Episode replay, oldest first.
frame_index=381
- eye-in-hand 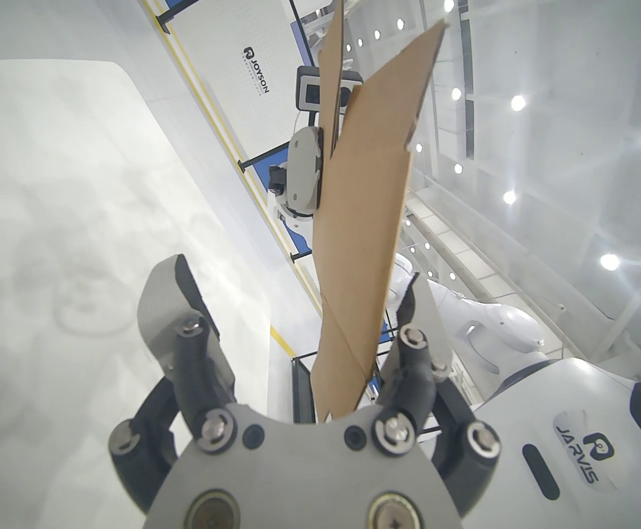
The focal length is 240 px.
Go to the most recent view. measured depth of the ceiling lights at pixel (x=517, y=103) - 319.1 cm
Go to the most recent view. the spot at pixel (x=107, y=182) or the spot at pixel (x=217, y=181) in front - the spot at pixel (x=107, y=182)
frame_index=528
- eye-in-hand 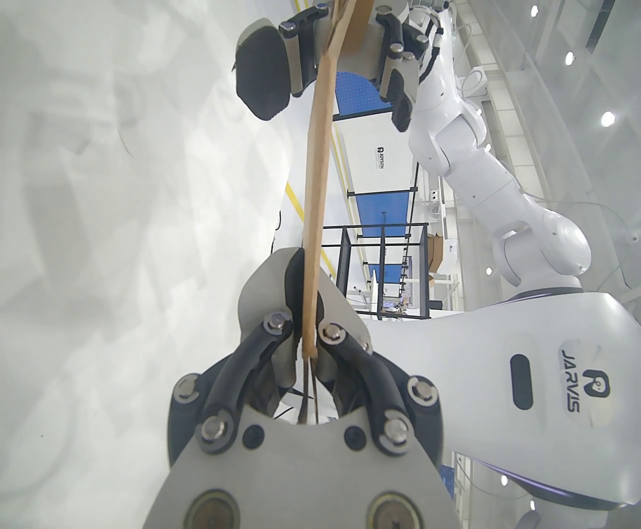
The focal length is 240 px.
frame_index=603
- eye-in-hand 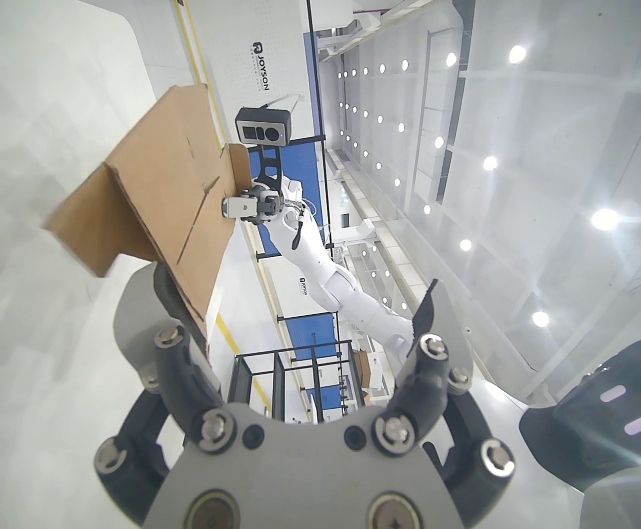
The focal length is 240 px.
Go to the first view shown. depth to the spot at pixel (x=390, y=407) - 6.3 cm
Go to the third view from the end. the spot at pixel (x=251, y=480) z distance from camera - 5.0 cm
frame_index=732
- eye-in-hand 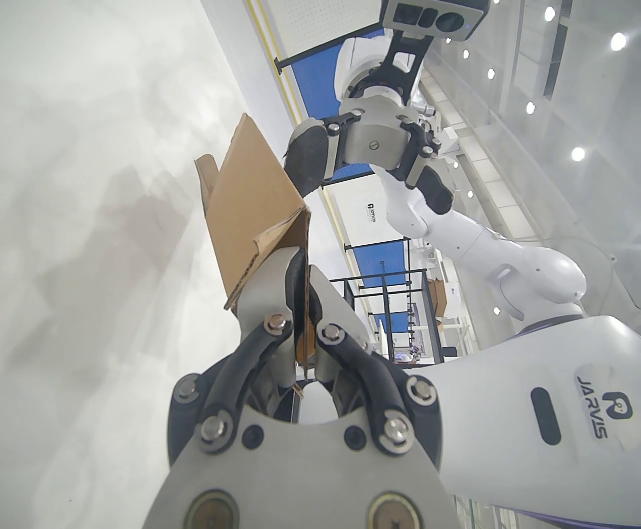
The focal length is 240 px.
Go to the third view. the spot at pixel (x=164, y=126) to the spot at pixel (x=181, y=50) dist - 276.1 cm
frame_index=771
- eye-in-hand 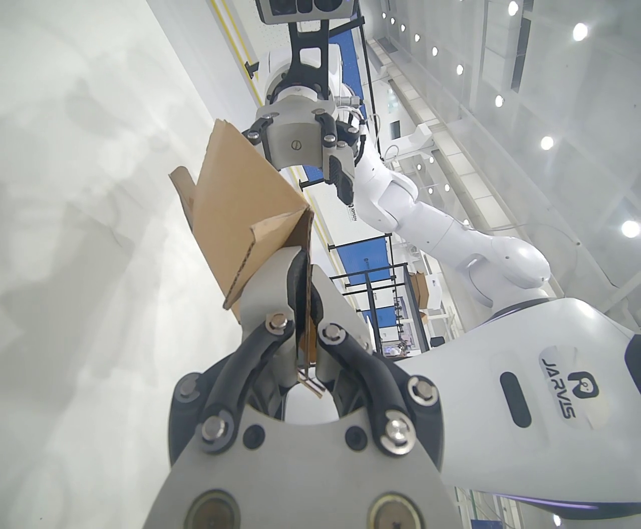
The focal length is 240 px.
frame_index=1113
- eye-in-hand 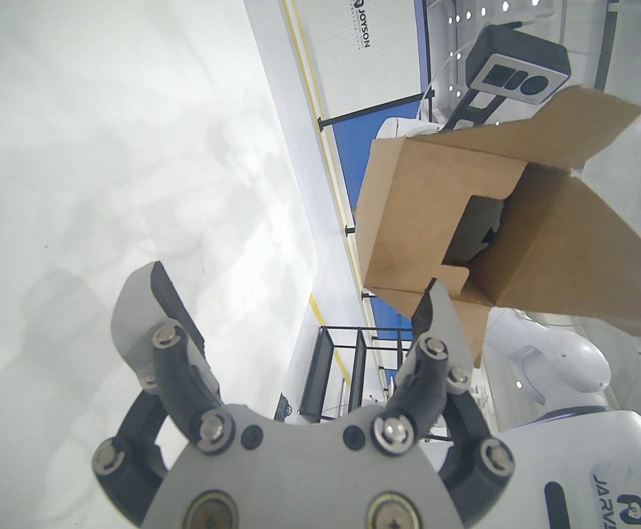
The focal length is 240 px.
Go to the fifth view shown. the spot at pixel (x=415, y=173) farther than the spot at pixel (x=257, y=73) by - 357.3 cm
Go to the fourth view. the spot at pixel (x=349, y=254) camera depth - 397.5 cm
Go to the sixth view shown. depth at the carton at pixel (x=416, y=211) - 11.8 cm
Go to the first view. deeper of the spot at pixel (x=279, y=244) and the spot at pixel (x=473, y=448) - the spot at pixel (x=279, y=244)
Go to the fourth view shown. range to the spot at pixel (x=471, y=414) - 34.3 cm
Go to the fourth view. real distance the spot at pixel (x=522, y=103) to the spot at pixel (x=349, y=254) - 404.2 cm
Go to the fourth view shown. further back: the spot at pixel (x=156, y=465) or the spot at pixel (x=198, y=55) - the spot at pixel (x=198, y=55)
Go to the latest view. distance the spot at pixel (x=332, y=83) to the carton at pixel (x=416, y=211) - 298.7 cm
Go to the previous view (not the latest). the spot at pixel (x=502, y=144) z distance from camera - 423.6 cm
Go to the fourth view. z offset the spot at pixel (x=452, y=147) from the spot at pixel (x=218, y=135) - 512.3 cm
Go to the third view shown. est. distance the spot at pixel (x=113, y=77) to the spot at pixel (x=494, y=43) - 524.1 cm
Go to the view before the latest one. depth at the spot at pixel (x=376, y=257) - 388.4 cm
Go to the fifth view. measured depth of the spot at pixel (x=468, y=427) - 32.8 cm
